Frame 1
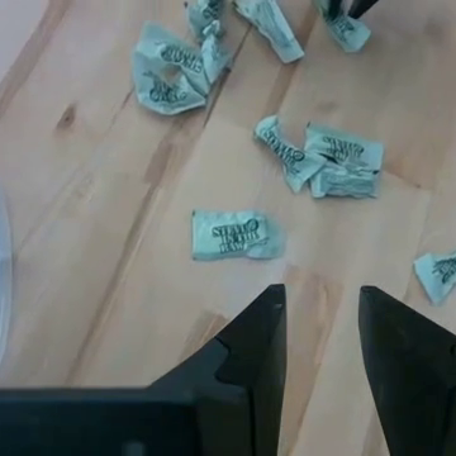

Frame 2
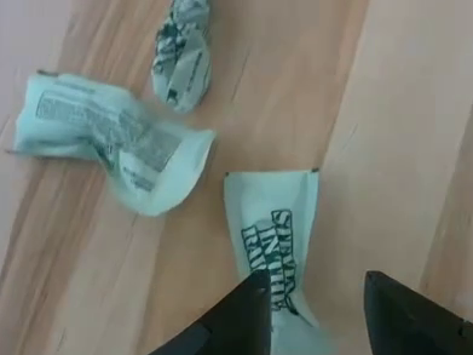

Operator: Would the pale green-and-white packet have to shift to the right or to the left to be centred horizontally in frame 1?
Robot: Left
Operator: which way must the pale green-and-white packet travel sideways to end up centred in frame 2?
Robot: Right
